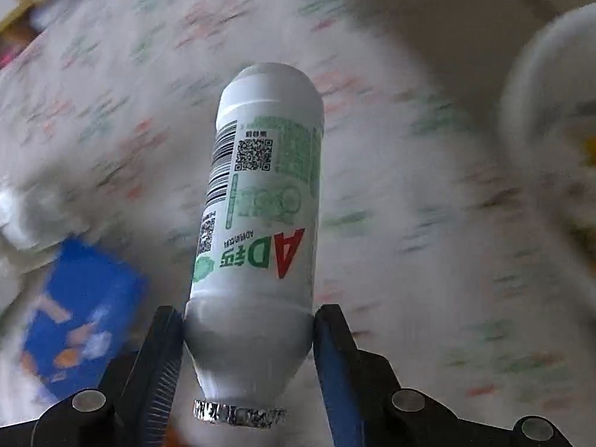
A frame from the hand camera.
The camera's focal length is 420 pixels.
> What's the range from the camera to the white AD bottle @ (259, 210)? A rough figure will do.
I'd say 11 centimeters.
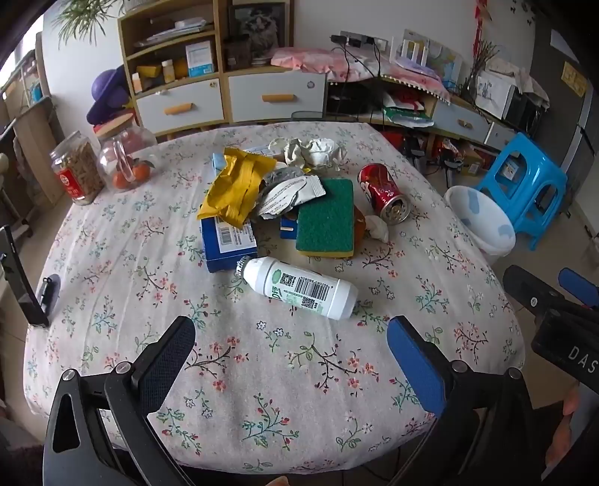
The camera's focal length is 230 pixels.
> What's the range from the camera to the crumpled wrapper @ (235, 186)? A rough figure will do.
I'd say 26 centimeters.
